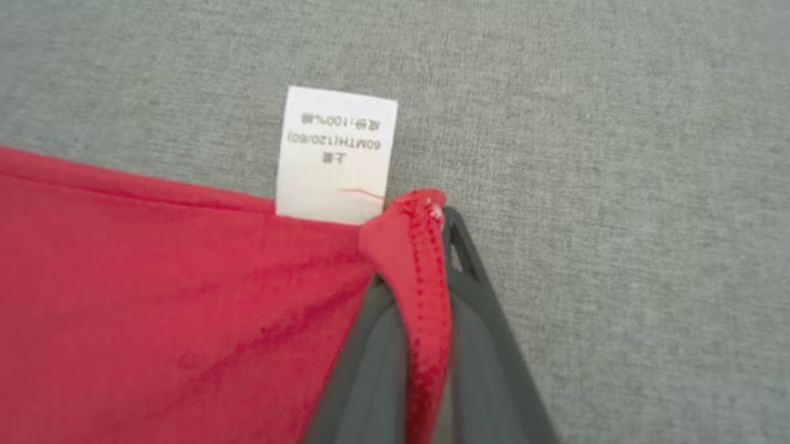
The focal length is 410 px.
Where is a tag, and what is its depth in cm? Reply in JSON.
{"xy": [336, 153], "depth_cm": 10.4}
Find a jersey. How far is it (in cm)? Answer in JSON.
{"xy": [88, 290], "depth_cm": 10.1}
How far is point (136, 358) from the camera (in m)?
0.095
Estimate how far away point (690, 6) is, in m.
0.160
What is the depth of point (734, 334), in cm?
10.5
